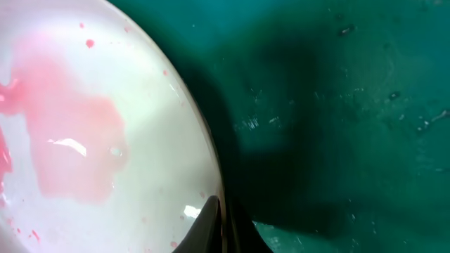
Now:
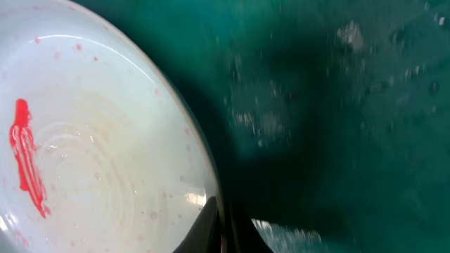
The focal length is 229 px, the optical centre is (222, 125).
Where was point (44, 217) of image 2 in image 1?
out of view
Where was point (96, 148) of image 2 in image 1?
out of view
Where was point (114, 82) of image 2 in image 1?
hidden
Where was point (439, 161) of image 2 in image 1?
out of view
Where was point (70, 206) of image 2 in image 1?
out of view
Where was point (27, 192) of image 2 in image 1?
out of view
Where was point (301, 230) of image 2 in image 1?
out of view
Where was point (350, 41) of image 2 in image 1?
out of view
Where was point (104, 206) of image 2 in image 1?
out of view
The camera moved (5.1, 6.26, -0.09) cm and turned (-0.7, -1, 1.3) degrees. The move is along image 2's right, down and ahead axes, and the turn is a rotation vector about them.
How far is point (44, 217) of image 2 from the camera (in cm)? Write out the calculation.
Same point in image 1: out of view, so can't triangulate
Depth ~ 13.9 cm
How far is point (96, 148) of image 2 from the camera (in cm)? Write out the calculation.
Same point in image 1: out of view, so can't triangulate
Depth ~ 11.6 cm
